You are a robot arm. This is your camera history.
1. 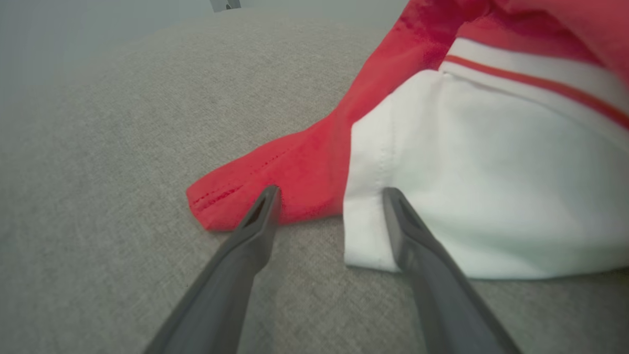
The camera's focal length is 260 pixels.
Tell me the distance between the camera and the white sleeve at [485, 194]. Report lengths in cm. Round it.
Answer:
10 centimetres.
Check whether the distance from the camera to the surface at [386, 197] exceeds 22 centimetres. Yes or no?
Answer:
No.
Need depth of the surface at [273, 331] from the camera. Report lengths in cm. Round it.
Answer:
10 centimetres.
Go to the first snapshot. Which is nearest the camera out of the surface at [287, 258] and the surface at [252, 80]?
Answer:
The surface at [287, 258].
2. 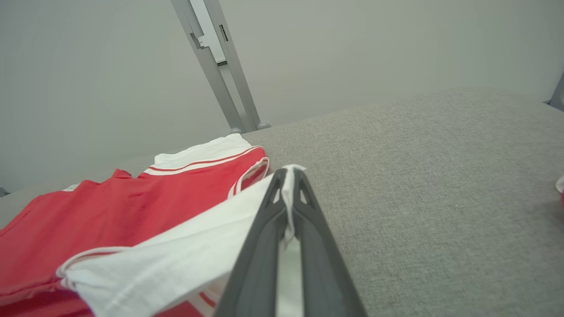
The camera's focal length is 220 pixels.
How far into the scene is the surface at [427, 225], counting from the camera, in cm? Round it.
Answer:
15 centimetres.
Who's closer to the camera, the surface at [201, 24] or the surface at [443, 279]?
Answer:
The surface at [443, 279].
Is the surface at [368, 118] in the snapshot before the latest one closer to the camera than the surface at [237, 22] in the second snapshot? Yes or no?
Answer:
Yes.
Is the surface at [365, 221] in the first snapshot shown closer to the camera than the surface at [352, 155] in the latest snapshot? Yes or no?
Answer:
Yes.
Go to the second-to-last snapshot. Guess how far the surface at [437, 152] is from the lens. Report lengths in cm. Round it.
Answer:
11 centimetres.
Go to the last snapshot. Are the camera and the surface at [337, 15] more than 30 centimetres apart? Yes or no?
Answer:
Yes.
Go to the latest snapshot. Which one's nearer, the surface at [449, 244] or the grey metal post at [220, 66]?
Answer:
The surface at [449, 244].
